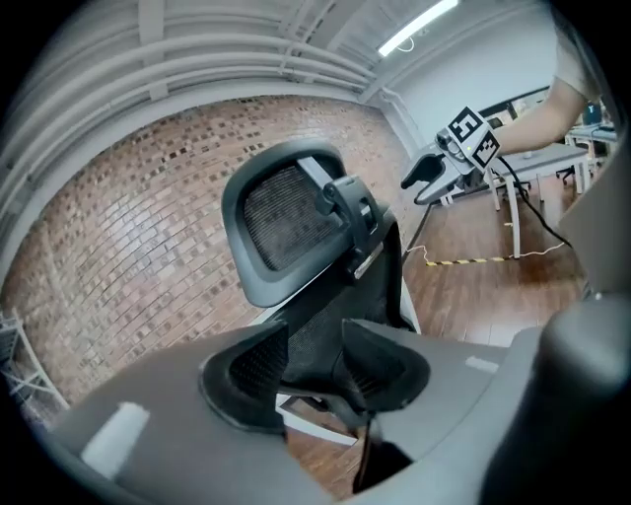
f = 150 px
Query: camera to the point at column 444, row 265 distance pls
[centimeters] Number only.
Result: 131.1
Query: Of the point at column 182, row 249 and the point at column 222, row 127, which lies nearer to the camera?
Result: point at column 182, row 249
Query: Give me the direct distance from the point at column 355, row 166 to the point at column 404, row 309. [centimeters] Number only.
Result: 151.8
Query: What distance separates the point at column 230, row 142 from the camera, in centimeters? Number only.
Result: 86.1
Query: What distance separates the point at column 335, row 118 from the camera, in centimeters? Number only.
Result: 148.6
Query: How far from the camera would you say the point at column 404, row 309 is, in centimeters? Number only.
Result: 69.1
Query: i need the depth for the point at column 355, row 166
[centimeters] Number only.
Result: 152.6
